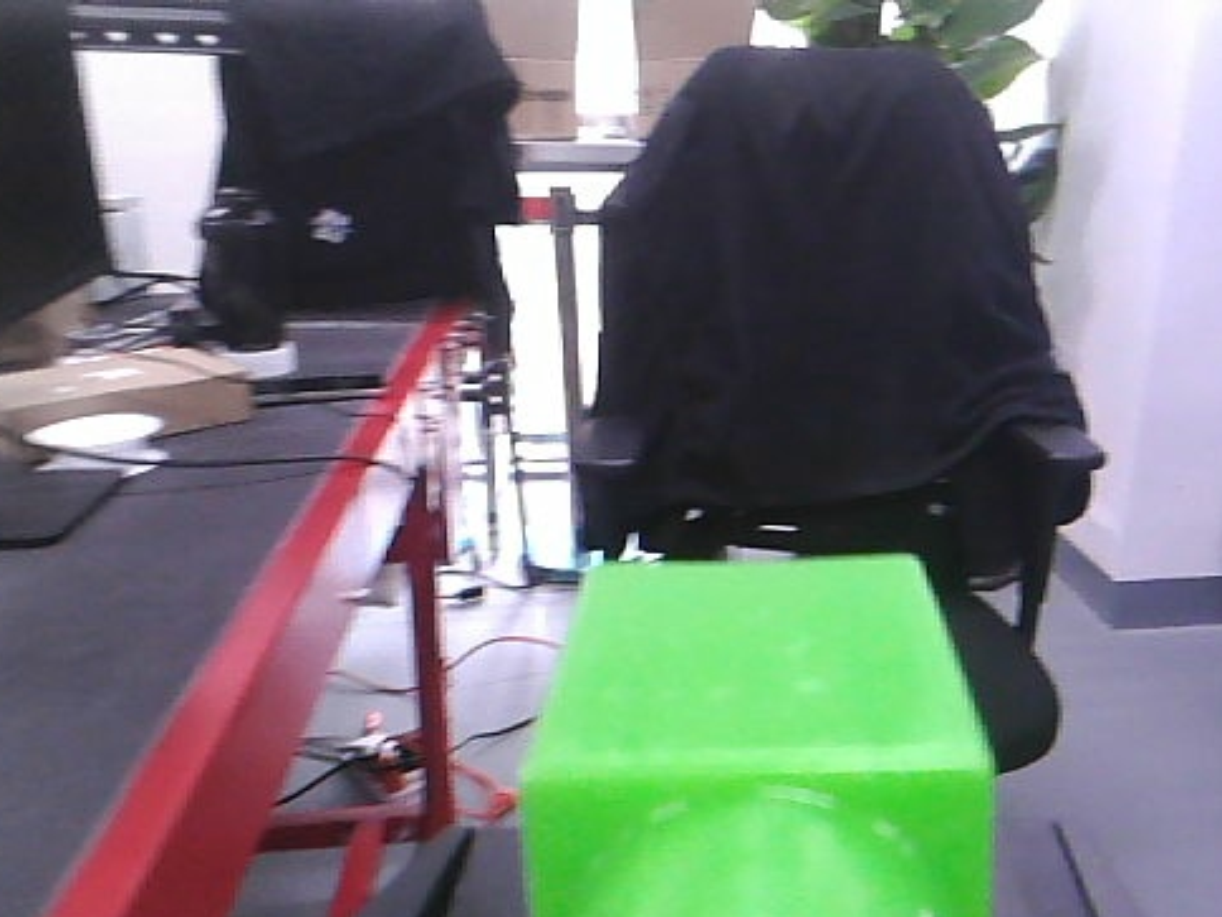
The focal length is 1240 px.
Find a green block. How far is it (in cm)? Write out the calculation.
Pixel: (748, 708)
Opposite edges: (526, 884), (990, 884)
Apparent span = 990 − 526 = 464 px
Physical span ≈ 3.2 cm
Distance from the camera = focal length × physical span / apparent span = 1240 × 3.2 / 464 = 8.6 cm
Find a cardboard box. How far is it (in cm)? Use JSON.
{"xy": [102, 392], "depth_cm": 119.8}
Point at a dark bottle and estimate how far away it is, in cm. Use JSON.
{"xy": [238, 266], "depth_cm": 143.2}
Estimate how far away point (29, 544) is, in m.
0.970
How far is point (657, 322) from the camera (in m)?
1.607
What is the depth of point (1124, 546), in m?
2.511
